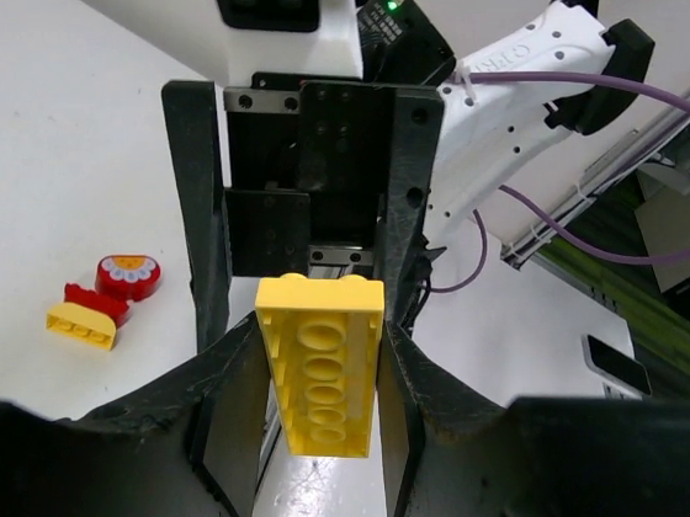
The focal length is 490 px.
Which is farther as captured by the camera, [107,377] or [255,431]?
[107,377]

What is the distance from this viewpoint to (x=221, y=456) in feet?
0.279

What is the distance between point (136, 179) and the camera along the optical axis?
0.625 metres

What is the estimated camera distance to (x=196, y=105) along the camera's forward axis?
18.9 cm

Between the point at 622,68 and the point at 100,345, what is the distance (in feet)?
1.727

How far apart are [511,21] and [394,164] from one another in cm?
61.6

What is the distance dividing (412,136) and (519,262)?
2.584ft

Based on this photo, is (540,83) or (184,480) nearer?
(184,480)

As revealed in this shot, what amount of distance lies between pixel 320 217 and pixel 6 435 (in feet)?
0.665

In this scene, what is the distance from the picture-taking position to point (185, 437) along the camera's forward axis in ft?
0.220

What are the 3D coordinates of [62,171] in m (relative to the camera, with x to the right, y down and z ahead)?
(-0.340, -0.104, 0.579)

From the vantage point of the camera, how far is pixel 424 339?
0.701 meters

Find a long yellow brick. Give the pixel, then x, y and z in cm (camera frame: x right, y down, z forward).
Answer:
[318, 367], at (-0.8, 3.2, 13.9)

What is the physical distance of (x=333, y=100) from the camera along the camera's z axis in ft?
0.669

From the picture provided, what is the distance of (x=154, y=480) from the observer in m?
0.056

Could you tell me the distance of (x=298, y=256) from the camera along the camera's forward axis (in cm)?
23.5

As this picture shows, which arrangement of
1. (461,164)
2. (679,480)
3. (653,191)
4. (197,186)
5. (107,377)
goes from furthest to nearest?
(653,191) > (461,164) > (107,377) > (197,186) > (679,480)

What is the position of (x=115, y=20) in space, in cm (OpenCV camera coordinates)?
(-40.8, -42.3, 86.1)
